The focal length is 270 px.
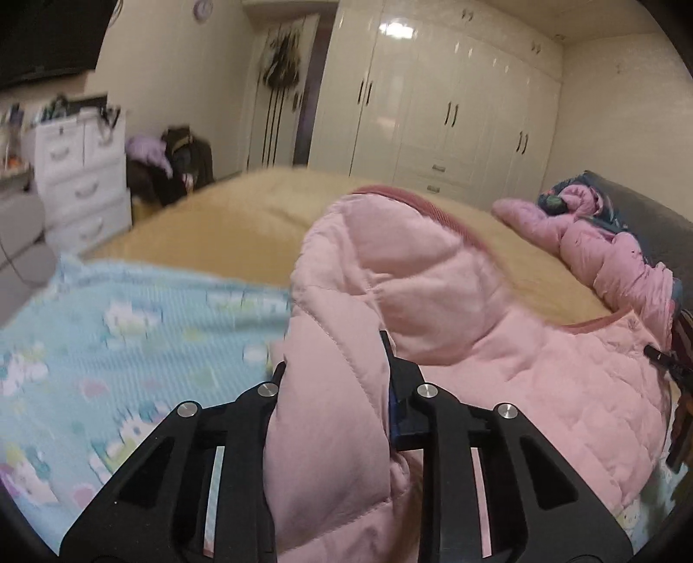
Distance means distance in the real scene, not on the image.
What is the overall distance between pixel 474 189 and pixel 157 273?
2585mm

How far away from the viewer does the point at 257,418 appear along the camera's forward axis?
0.209 feet

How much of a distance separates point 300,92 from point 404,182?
132.8cm

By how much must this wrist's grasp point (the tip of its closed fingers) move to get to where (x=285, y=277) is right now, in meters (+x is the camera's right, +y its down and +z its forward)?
(-0.096, -0.031, 0.290)

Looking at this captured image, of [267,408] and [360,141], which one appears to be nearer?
[267,408]

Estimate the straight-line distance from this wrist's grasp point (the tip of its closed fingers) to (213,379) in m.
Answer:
0.183

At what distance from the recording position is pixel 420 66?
5.685 ft

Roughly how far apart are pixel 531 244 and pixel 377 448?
4.581 feet

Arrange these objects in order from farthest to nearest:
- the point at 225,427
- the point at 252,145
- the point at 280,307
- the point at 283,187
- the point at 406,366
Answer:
the point at 252,145, the point at 283,187, the point at 280,307, the point at 406,366, the point at 225,427

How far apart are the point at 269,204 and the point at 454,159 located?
204.7 cm

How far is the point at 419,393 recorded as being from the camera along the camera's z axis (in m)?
0.074

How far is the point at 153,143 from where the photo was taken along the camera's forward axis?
106.6cm

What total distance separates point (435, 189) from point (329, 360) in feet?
8.248

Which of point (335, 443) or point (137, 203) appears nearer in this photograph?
point (335, 443)

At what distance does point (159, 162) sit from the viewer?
1085 millimetres

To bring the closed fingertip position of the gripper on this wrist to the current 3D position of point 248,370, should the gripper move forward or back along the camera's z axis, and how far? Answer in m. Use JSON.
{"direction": "forward", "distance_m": 0.125}

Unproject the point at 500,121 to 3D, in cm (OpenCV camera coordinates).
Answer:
(144.9, -143.4, 188.0)

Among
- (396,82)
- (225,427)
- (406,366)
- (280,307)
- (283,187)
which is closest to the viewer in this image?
(225,427)

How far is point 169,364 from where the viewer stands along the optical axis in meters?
0.225

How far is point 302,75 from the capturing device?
1.992 meters

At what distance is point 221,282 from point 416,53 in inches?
97.47

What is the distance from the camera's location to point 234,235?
1.692 ft

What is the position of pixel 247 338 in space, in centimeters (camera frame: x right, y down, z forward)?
(-11.5, 7.3, 29.0)

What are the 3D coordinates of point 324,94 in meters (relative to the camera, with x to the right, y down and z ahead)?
(-0.186, -1.584, 1.943)

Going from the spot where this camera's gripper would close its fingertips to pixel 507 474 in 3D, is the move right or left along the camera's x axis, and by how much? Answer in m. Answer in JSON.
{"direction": "right", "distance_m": 0.039}

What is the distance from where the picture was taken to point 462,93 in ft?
5.930
